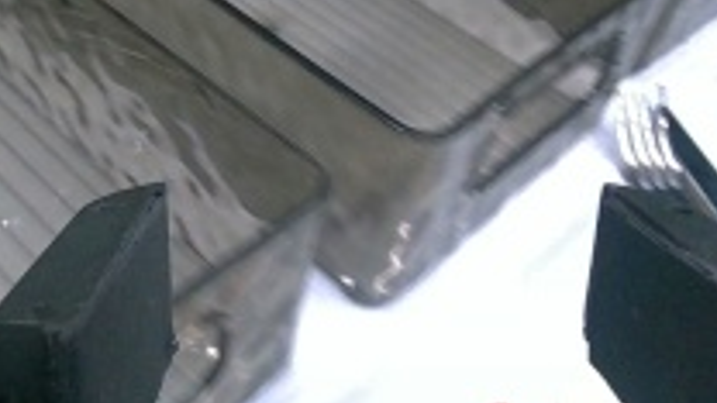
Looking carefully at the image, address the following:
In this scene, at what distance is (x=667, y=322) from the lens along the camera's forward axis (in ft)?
0.28

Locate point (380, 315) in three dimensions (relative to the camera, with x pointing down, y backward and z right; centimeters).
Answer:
(3.6, -24.3, 0.7)

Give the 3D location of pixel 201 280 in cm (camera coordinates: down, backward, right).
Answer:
(1.6, -14.7, -3.1)

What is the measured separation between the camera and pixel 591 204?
293 millimetres

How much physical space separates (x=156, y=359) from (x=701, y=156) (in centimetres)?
28.1

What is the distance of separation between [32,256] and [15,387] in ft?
0.59

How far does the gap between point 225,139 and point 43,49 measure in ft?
0.30

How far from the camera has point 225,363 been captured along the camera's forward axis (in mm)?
182

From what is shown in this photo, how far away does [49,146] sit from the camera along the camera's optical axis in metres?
0.26

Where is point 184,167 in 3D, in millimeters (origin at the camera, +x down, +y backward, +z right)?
(-10, -216, -51)

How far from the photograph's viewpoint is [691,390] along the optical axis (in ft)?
0.27

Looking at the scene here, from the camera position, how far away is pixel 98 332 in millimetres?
70

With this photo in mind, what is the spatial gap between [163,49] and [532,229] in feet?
0.50

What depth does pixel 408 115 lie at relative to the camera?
30.1cm

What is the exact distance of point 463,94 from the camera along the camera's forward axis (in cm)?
31.5

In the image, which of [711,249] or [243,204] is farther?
[243,204]

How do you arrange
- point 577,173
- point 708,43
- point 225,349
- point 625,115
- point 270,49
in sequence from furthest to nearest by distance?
point 708,43, point 625,115, point 577,173, point 270,49, point 225,349

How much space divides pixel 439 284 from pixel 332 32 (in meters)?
0.13

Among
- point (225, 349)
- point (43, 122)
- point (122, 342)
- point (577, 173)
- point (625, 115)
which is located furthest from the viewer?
point (625, 115)

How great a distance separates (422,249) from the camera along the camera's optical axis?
235 mm

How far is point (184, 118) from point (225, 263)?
6.6 cm

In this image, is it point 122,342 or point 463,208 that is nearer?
point 122,342

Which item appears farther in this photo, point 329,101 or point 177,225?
point 177,225
